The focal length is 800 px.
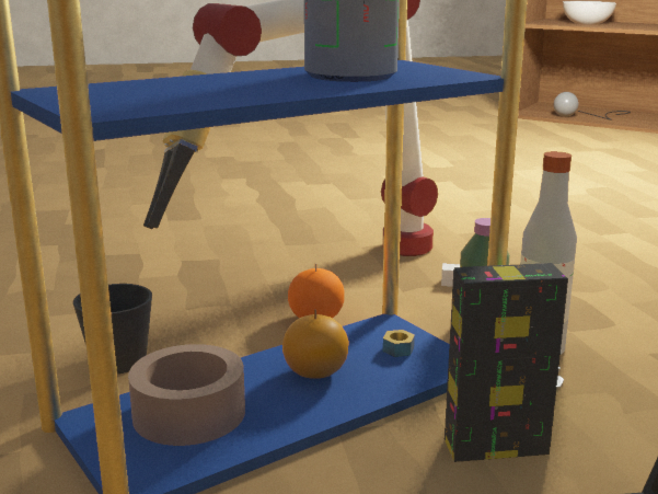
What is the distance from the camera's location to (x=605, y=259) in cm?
121.3

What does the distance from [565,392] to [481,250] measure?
0.20 meters

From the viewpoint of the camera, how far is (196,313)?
1031mm

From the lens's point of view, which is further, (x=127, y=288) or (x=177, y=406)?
(x=127, y=288)

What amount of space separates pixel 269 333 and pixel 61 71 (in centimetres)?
51.4

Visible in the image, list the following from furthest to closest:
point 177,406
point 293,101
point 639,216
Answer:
1. point 639,216
2. point 177,406
3. point 293,101

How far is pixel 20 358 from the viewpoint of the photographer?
0.92m

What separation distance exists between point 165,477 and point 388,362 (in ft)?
0.94

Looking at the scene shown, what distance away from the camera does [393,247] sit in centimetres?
96.5

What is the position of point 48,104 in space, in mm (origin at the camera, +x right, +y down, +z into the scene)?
(-211, -107, 613)

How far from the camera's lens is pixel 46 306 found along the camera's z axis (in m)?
0.74

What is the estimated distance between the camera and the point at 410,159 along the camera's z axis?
1.18 meters

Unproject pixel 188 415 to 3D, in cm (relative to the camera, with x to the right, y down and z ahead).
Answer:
(-12.5, 15.1, 72.4)

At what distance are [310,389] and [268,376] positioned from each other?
0.173ft

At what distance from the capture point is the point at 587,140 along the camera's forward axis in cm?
200.2

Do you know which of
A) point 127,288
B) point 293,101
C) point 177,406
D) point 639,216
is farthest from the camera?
point 639,216

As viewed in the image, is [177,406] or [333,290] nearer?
[177,406]

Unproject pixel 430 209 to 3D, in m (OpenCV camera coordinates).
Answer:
(0.155, -0.057, 1.219)

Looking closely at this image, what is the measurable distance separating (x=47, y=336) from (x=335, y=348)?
0.28 metres

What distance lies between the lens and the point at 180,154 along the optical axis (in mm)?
937

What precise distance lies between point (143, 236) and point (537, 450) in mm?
789

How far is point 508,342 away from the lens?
0.69 m
